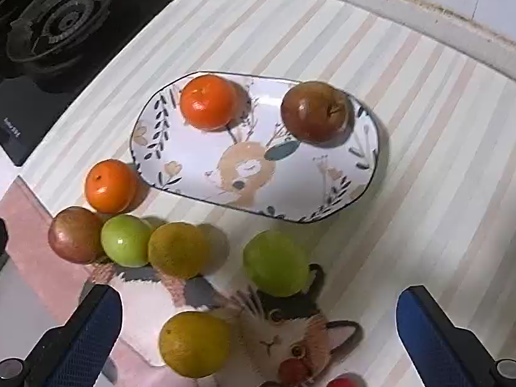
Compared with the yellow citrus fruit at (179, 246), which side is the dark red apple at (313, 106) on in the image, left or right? right
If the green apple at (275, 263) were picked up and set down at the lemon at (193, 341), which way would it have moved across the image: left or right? left
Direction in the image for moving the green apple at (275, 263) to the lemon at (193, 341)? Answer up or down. down
